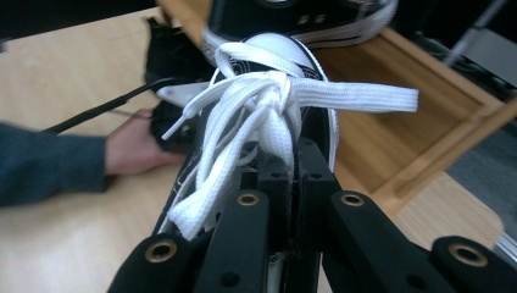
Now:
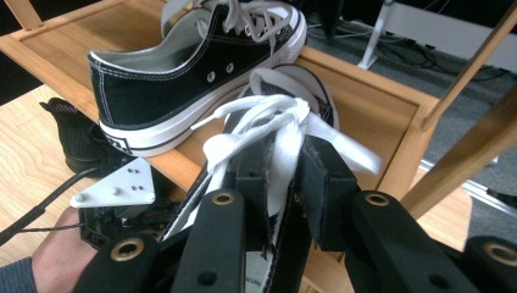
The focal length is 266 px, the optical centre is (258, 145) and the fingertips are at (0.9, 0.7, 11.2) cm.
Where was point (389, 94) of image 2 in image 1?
[457, 89]
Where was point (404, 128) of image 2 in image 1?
[460, 118]
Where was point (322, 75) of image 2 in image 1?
[395, 55]
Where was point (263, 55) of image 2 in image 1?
[350, 18]
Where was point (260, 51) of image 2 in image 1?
[348, 13]
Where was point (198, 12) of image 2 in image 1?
out of view
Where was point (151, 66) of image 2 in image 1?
out of view
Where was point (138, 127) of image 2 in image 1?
[236, 39]
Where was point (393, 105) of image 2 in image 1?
[457, 98]
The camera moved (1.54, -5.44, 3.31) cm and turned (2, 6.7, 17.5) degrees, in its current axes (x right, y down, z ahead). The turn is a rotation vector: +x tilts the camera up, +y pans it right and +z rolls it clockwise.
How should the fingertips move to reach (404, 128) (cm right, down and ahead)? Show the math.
Same point in image 1: (460, 118)
Lens distortion: small
With the camera's turn undone = (460, 118) rotated by (-2, -6.7, -17.5) degrees = (400, 79)
Disparity in y = 79 − 128 = -49 px
Pixels from centre = 79 − 145 = -66 px
Depth = (focal length × move down − pixels from centre × move ahead) ÷ disparity = (266 × (-5.44) − (-66) × 3.31) ÷ (-49) = (-1447.04 − (-218.46)) ÷ (-49) = -1228.58 ÷ (-49) = 25.1 cm
Right of the camera = (x − centre x) × depth ÷ focal length = (404 − 258) × 25.1 ÷ 266 = 13.8 cm
Down from the camera = (y − centre y) × depth ÷ focal length = (128 − 145) × 25.1 ÷ 266 = -1.6 cm
Offset = (right, down, depth) − fingertips = (13.8, -1.6, 25.1) − (0.9, 0.7, 11.2) = (12.9, -2.3, 13.9) cm
Between the fingers? no
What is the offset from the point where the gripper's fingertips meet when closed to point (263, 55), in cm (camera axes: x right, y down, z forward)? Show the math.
Same point in image 1: (350, 18)
Lens distortion: small
With the camera's turn undone = (350, 18) rotated by (-2, -6.7, -17.5) degrees = (277, 16)
Disparity in y = 16 − 55 = -39 px
Pixels from centre = 16 − 145 = -129 px
Depth = (focal length × move down − pixels from centre × move ahead) ÷ disparity = (266 × (-5.44) − (-129) × 3.31) ÷ (-39) = (-1447.04 − (-426.99)) ÷ (-39) = -1020.05 ÷ (-39) = 26.2 cm
Right of the camera = (x − centre x) × depth ÷ focal length = (263 − 258) × 26.2 ÷ 266 = 0.5 cm
Down from the camera = (y − centre y) × depth ÷ focal length = (55 − 145) × 26.2 ÷ 266 = -8.9 cm
Offset = (right, down, depth) − fingertips = (0.5, -8.9, 26.2) − (0.9, 0.7, 11.2) = (-0.4, -9.6, 15.0) cm
Between the fingers? no
